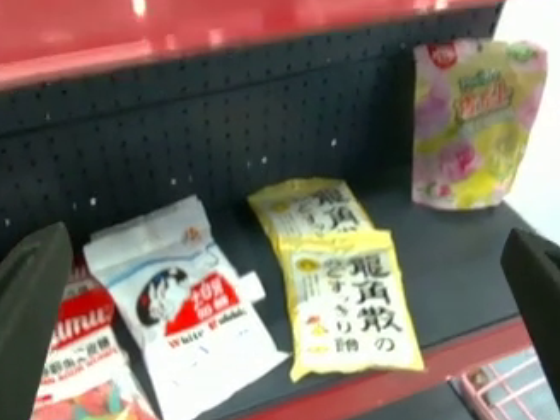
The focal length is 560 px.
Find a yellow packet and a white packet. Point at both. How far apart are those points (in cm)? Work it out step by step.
Yellow packet: at (354, 330), depth ≈ 57.8 cm
White packet: at (156, 260), depth ≈ 60.7 cm
Offset across the image ≈ 22.1 cm
Depth offset = 60.7 - 57.8 = 2.9 cm
Straight-line distance = √(offset across the image² + depth offset²) = √(22.1² + 2.9²) = 22.3 cm
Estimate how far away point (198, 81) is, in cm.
60.7
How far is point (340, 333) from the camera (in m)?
0.576
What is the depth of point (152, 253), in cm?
61.4
